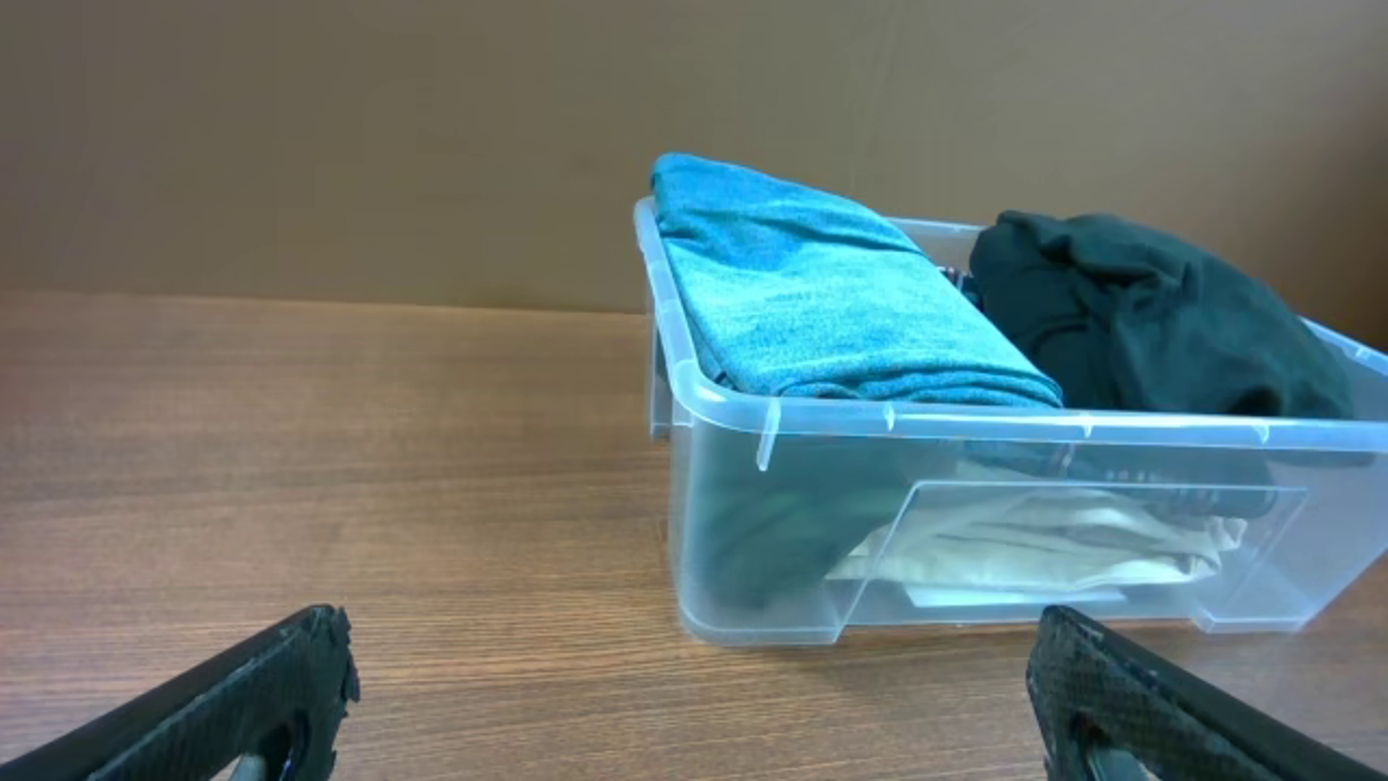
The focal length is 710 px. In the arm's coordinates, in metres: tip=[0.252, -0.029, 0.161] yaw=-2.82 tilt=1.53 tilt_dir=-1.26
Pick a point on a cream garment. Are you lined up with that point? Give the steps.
Cream garment: at (1020, 545)
Spot straight below the gripper: below the image
Offset right in the image ≈ 0.163 m
Offset up in the image ≈ 0.176 m
Image right, in the arm's axes = (cos(yaw), sin(yaw)) = (cos(-2.82), sin(-2.82)) = (-0.949, -0.316)
Image up, in the arm's axes = (-sin(yaw), cos(yaw)) = (0.316, -0.949)
Move = offset right × image right + offset up × image up = 0.163 × (-0.949, -0.316) + 0.176 × (0.316, -0.949) = (-0.099, -0.219) m
Target = tip + move = (0.252, -0.029) + (-0.099, -0.219) = (0.153, -0.248) m
Distance to move = √((-0.099)² + (-0.219)²) = 0.240 m
Lined up (within 0.02 m)? 0.240 ≥ 0.02, so no
